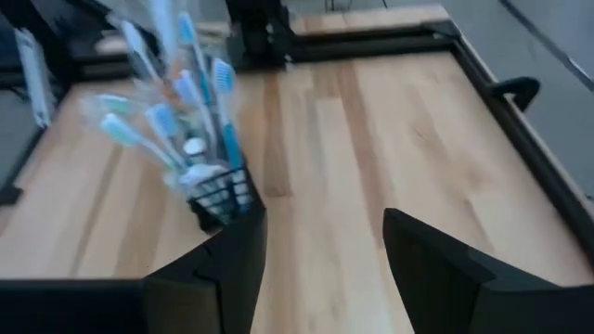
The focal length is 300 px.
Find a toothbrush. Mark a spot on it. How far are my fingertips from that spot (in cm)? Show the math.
Where the fingertips would meet: at (326, 219), depth ~ 10.9 cm
Toothbrush: at (124, 134), depth ~ 23.9 cm
Ahead = object depth - fingertip depth = 23.9 - 10.9 = 13.0 cm
Right of the fingertips ~ -14.8 cm
Down from the fingertips ~ -4.5 cm
Straight-line distance = sqrt(ahead**2 + right**2 + down**2) = sqrt(13.0**2 + (-14.8)**2 + (-4.5)**2) = 20.2 cm
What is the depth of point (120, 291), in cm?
3.5
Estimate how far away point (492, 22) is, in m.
2.210
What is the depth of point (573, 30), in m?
2.107
